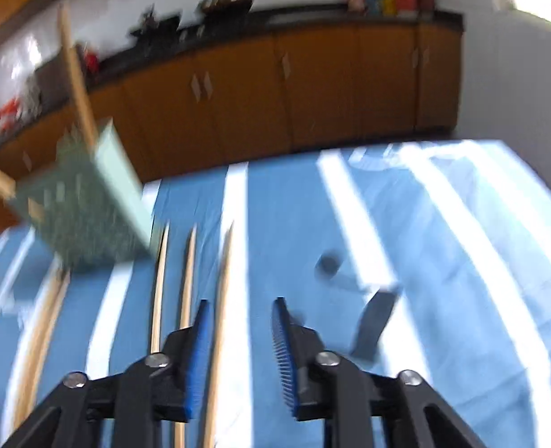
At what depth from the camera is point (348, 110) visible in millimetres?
1337

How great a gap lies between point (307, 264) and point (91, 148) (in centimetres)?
21.0

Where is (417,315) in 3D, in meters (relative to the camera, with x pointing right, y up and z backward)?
(0.118, -0.072, -0.197)

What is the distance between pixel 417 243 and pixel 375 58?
1.29 meters

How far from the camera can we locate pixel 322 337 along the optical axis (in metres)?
0.20

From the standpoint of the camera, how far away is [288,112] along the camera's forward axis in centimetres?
130.8

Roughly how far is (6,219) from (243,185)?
1865 mm

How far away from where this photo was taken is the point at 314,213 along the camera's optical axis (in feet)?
0.99

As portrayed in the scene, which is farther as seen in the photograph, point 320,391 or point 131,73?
point 131,73

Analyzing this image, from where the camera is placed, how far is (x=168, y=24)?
104.7 centimetres

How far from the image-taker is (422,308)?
0.20 m

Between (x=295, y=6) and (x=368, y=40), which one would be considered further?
(x=295, y=6)

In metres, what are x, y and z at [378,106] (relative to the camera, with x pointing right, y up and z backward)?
(0.571, 0.634, -1.335)

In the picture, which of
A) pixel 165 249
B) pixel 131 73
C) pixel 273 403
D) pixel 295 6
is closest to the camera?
pixel 273 403

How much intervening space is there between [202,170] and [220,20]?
83.9 cm

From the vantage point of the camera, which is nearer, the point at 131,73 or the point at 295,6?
the point at 131,73

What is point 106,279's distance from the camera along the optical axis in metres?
0.27

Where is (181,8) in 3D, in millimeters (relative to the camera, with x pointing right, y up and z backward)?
(-512, 1315, -1229)

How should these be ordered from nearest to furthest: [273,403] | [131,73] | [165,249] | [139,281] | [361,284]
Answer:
[273,403] → [361,284] → [139,281] → [165,249] → [131,73]

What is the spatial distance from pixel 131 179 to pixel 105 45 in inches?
68.68

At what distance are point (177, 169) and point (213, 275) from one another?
1298 millimetres

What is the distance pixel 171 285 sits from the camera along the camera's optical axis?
251 mm

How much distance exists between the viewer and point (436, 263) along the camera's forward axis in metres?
0.23
